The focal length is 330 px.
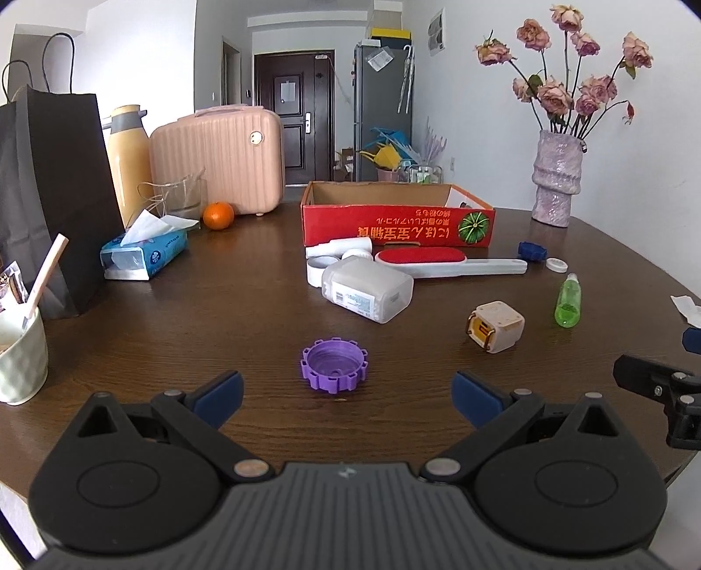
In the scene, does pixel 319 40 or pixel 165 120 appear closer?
pixel 165 120

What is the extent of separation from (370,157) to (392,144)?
0.863ft

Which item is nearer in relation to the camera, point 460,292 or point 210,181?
point 460,292

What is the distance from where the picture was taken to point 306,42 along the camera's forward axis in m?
3.685

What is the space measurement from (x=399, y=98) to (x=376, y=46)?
591mm

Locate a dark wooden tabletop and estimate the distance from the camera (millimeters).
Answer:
(228, 307), 365 millimeters

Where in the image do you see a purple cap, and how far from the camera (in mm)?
(334, 362), 278 mm

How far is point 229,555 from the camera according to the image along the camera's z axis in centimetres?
3.5

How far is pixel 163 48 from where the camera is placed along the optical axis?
191.9 centimetres

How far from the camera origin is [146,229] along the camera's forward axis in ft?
1.340

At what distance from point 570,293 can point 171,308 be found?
1.618 feet

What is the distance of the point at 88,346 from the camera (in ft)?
0.939

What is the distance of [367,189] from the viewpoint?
0.700 m

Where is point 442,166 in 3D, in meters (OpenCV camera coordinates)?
(0.665, -0.886, 2.136)

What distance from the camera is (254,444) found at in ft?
0.679

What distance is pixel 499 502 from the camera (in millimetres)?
46

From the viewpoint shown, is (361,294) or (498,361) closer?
(498,361)

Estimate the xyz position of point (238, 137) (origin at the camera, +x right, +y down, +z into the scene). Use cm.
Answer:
(-22.5, -31.5, 59.2)

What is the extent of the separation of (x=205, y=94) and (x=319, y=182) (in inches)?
107.80
